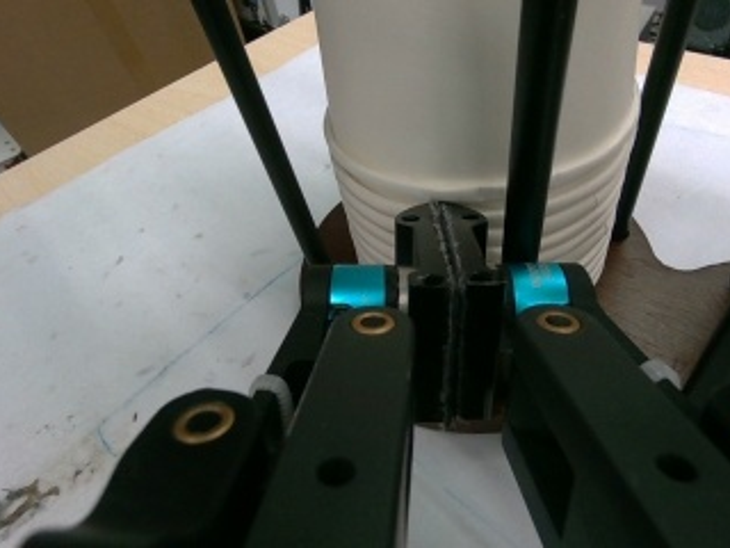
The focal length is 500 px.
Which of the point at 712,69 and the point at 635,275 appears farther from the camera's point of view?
the point at 712,69

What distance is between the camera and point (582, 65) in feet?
0.293

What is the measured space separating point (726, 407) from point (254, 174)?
0.198 meters

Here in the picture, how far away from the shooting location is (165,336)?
0.167 meters

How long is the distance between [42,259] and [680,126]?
0.266m

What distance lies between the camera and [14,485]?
14.0cm

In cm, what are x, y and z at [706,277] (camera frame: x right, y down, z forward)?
(10.5, 0.1, 14.6)

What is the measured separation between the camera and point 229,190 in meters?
0.216

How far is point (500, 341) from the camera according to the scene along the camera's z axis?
8.4cm

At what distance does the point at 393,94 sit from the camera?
0.096 m

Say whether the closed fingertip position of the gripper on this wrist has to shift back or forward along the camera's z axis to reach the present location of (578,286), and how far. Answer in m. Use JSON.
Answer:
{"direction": "back", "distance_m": 0.031}

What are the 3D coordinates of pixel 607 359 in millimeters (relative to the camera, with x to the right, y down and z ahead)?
(31, 11, 62)

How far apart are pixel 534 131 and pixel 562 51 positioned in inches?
0.46

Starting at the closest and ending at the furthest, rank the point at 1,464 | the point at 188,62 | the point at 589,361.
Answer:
the point at 589,361 → the point at 1,464 → the point at 188,62

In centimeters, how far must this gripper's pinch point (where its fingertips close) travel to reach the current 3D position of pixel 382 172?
3.1

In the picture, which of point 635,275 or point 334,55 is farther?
point 635,275

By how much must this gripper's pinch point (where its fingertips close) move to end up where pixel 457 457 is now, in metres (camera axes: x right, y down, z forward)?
(0.007, 0.040, 0.011)

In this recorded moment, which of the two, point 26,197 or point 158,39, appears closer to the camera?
point 26,197

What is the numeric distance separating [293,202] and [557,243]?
0.203 feet

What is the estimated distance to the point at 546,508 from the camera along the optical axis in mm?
70

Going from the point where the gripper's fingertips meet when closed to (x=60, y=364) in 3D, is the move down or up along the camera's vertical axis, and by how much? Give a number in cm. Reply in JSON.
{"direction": "down", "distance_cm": 2.3}

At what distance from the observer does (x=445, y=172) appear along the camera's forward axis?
9.6cm

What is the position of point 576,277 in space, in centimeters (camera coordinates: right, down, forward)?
(3.6, 0.1, 8.2)

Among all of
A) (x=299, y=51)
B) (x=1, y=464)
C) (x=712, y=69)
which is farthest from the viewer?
(x=299, y=51)

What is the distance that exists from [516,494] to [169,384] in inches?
4.09

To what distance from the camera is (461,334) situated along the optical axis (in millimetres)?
84

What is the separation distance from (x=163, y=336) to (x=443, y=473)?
3.99 inches
